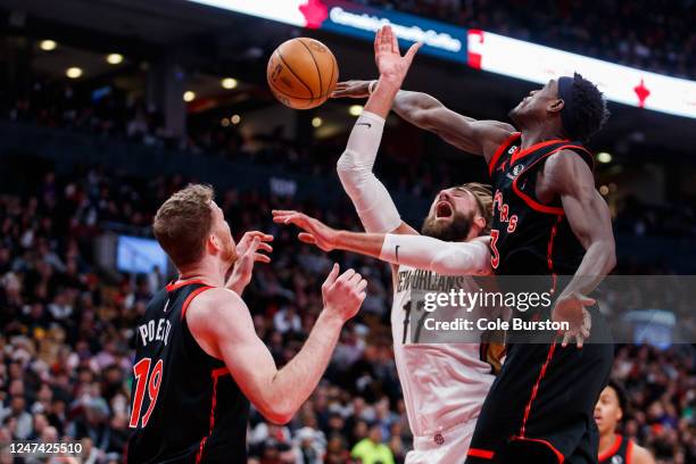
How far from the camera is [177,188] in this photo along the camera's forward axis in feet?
65.5

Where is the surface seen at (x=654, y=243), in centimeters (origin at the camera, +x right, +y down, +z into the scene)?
(808, 31, 2806)

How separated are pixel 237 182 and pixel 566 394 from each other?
18514mm

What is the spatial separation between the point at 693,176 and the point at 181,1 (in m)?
20.0

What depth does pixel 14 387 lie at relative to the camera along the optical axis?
10.7 meters

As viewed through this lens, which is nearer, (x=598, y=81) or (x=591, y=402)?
(x=591, y=402)

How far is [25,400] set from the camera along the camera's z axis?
1086cm

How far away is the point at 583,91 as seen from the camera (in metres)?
4.41

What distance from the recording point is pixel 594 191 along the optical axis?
4055 millimetres

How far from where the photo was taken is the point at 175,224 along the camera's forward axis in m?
3.90

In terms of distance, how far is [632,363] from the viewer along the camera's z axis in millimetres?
20766

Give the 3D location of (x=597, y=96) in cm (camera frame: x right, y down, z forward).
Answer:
(104, -57, 445)

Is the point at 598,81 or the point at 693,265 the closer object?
the point at 598,81

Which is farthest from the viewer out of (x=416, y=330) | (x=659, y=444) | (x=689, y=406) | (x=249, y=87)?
(x=249, y=87)

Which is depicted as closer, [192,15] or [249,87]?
[192,15]

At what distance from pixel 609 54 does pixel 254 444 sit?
53.4 ft

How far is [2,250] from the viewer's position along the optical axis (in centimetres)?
1471

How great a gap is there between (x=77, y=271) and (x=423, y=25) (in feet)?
28.8

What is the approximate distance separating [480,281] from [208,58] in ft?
63.3

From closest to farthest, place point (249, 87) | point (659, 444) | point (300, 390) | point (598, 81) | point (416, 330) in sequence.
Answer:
point (300, 390) → point (416, 330) → point (659, 444) → point (598, 81) → point (249, 87)

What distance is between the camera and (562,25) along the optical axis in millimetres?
25734

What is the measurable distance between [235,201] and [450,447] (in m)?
16.0

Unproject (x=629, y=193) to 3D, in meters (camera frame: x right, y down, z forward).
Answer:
(8.75, -1.18, 33.06)
